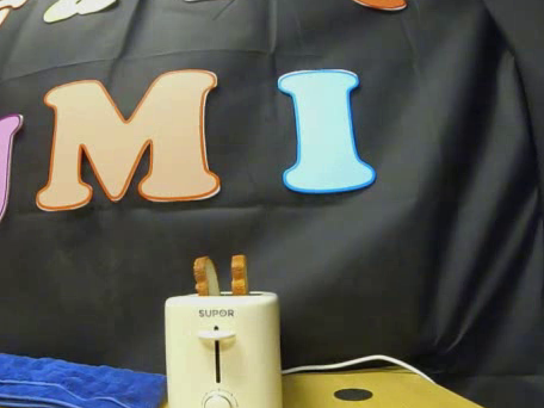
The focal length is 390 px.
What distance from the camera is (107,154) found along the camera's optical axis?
2.352 ft

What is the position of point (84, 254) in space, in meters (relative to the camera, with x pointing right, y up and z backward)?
(-0.379, -0.102, -0.699)

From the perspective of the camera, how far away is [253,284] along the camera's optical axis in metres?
0.676

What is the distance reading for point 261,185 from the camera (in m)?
0.723

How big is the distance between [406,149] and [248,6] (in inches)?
21.45

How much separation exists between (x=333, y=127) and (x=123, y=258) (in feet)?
1.648

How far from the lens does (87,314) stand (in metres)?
0.682

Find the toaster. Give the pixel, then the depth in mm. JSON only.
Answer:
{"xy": [221, 359], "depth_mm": 364}

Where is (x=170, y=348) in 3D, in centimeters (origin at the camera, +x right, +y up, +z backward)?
(-11.4, -17.7, -38.0)

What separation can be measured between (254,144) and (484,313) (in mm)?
576

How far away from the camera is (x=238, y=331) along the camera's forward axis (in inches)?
14.70

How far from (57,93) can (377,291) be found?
81.6cm

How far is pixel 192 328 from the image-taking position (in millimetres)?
376

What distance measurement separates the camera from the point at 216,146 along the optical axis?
740 millimetres

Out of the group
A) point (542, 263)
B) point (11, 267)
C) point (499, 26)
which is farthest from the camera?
point (499, 26)

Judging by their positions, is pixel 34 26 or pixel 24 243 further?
pixel 34 26

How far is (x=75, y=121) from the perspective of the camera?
0.722 metres

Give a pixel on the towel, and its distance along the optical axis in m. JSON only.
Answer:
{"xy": [59, 391], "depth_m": 0.379}
